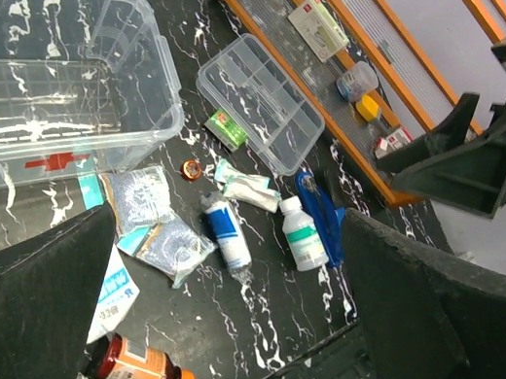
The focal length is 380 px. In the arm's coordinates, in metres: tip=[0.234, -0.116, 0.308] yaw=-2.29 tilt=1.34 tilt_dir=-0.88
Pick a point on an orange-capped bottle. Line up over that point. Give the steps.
Orange-capped bottle: pixel (135, 369)
Where the gripper would land: (61, 285)
Offset right in the image ~ 0.068 m
Offset up in the image ~ -0.073 m
Image right, in the arm's axes = (cos(yaw), sin(yaw)) = (cos(-2.29), sin(-2.29)) = (-0.659, -0.752)
Image up, in the arm's axes = (-sin(yaw), cos(yaw)) = (0.752, -0.659)
Move = offset right * image right + offset up * image up = 0.068 * (-0.659, -0.752) + (-0.073) * (0.752, -0.659) = (-0.100, -0.003) m
New position = tip + move = (0.234, -0.116) + (-0.100, -0.003) = (0.134, -0.119) m
Length of the move = sqrt((-0.100)**2 + (-0.003)**2) = 0.100 m
Lined up before the move (within 0.02 m)? 0.100 >= 0.02, so no
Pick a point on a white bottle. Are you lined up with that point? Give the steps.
White bottle: pixel (300, 230)
Where the gripper would land: (61, 285)
Offset right in the image ~ 0.284 m
Offset up in the image ~ 0.087 m
Image right, in the arm's axes = (cos(yaw), sin(yaw)) = (cos(-2.29), sin(-2.29)) = (-0.659, -0.752)
Image up, in the arm's axes = (-sin(yaw), cos(yaw)) = (0.752, -0.659)
Move = offset right * image right + offset up * image up = 0.284 * (-0.659, -0.752) + 0.087 * (0.752, -0.659) = (-0.122, -0.271) m
New position = tip + move = (0.234, -0.116) + (-0.122, -0.271) = (0.112, -0.387) m
Length of the move = sqrt((-0.122)**2 + (-0.271)**2) = 0.297 m
Lined up (within 0.02 m)? 0.297 >= 0.02, so no
